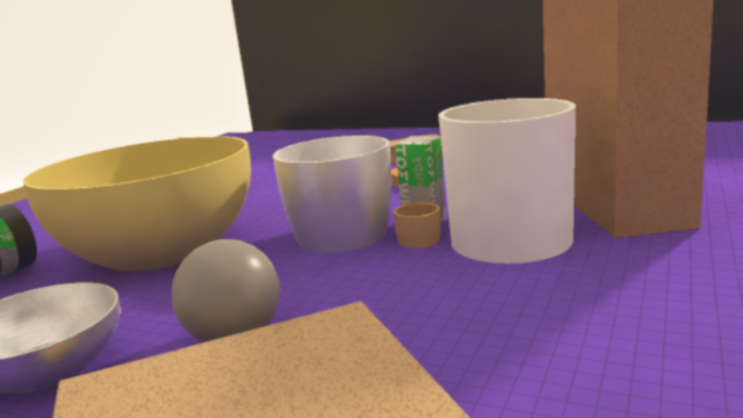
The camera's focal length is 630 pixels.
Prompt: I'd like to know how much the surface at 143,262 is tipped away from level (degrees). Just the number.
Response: 41

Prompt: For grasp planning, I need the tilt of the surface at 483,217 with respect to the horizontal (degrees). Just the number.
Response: 88

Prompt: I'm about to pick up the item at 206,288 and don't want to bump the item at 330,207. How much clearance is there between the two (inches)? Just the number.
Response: 3.6

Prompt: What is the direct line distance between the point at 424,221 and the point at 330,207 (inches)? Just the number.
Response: 2.6

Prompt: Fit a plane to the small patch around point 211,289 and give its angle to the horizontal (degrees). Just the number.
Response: 63

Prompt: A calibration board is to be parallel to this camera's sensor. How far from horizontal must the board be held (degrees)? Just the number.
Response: 73

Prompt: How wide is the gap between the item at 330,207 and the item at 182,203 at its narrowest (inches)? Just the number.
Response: 0.9

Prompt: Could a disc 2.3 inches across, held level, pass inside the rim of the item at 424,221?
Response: nope

